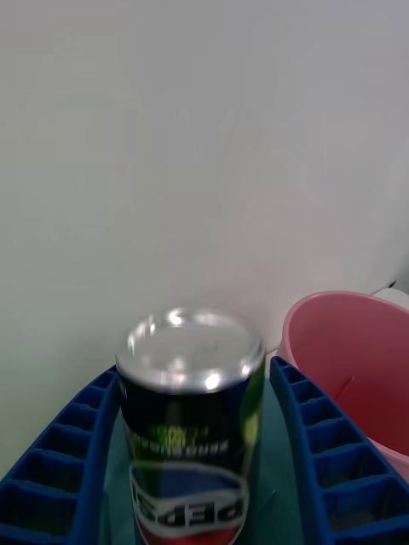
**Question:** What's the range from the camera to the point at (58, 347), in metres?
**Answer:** 0.288 m

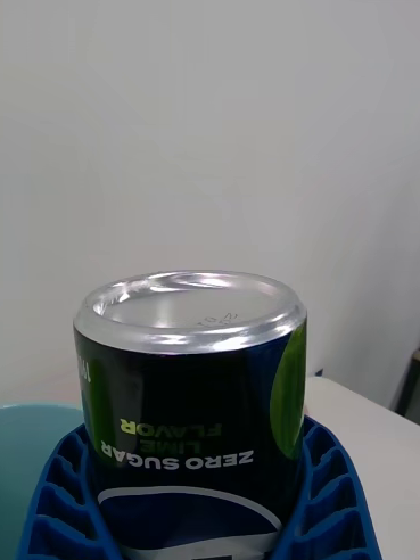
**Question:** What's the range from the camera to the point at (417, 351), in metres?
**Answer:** 1.345 m

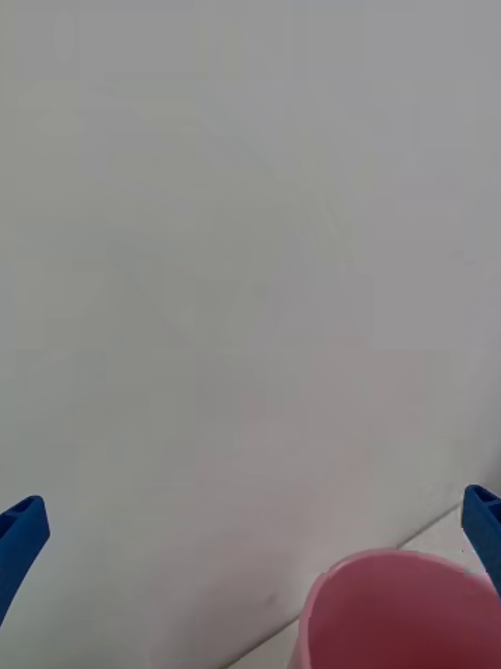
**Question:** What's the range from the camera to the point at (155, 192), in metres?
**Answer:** 0.255 m

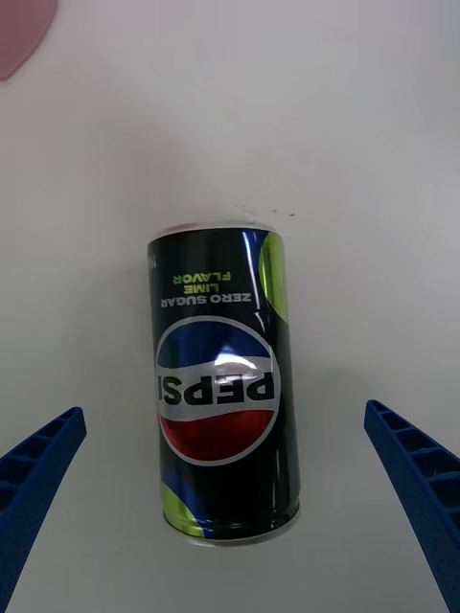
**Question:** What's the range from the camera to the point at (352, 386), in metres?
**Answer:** 0.169 m

